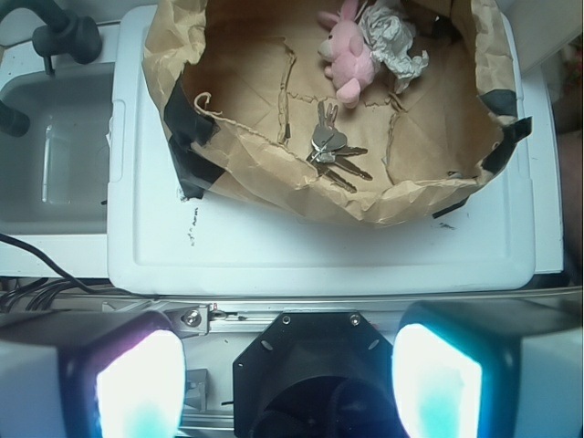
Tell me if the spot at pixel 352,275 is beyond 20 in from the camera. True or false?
False.
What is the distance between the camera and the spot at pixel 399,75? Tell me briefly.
Around 9.9 in.
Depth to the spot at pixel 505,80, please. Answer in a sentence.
It's roughly 7.0 in from the lens.
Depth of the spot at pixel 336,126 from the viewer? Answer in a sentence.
That's 11.4 in.
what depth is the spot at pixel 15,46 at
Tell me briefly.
About 12.2 in.
